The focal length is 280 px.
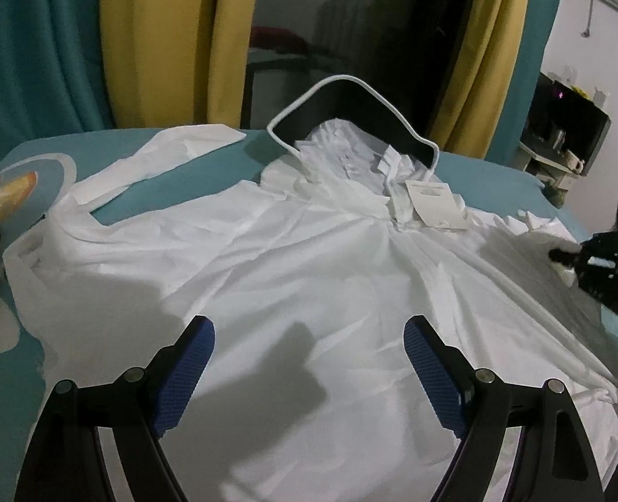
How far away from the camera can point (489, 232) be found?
0.279 m

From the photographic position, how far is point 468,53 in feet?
1.897

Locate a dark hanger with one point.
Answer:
[352, 115]

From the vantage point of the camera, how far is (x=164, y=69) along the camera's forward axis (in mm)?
321

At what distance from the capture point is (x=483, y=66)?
567 millimetres

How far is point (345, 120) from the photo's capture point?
37.4 cm

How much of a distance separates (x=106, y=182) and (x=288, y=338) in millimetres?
245

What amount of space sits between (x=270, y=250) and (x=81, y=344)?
157 millimetres

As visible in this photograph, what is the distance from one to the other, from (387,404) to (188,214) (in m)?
0.210

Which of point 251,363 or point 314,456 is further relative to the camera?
point 251,363

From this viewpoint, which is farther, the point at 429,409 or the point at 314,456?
the point at 429,409

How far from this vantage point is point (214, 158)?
305 millimetres

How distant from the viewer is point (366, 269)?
220 millimetres

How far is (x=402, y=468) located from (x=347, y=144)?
1.250 feet

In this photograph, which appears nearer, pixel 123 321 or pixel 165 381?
pixel 165 381

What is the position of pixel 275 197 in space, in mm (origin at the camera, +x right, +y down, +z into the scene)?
(-31, -50, 256)

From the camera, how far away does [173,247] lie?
0.644ft

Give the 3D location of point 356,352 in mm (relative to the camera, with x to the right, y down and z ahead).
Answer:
(31, 66, 169)
